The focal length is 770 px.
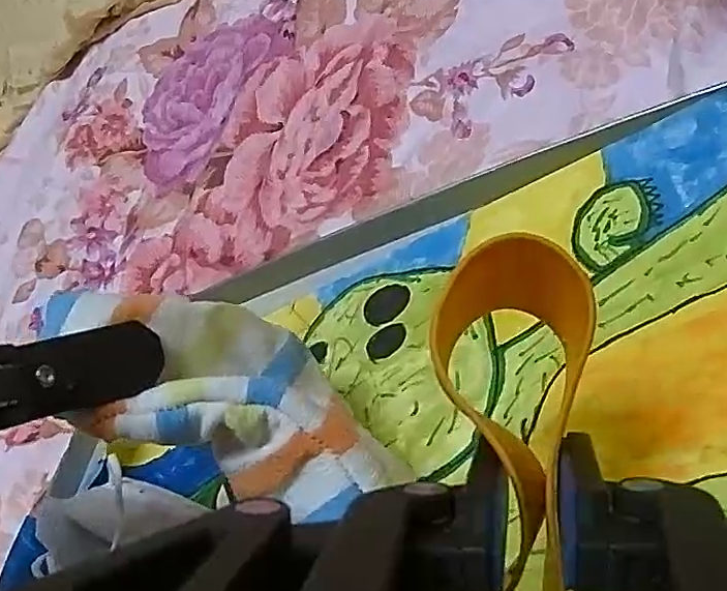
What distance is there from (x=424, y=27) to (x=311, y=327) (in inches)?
8.48

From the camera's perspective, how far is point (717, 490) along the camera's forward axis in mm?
190

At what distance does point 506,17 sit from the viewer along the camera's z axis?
0.445 m

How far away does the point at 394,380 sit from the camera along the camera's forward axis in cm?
31.1

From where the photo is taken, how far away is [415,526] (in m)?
0.094

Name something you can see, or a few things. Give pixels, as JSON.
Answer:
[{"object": "orange elastic band", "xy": [521, 317]}]

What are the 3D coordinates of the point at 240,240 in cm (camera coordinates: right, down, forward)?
(-7.8, -3.4, 48.1)

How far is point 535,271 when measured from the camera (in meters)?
0.146

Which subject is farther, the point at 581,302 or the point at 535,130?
the point at 535,130

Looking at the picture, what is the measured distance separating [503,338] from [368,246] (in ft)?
0.344

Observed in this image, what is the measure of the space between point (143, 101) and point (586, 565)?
54.9cm

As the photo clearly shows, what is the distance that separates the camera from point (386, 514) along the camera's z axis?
3.55 inches

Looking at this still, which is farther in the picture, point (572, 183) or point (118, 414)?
point (572, 183)

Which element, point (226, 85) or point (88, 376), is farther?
point (226, 85)

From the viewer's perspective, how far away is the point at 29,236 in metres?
0.552

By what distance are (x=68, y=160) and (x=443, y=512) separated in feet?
1.788

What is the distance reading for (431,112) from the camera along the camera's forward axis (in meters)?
0.439

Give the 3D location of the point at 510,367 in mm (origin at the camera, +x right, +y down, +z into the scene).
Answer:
(53, 27, 276)
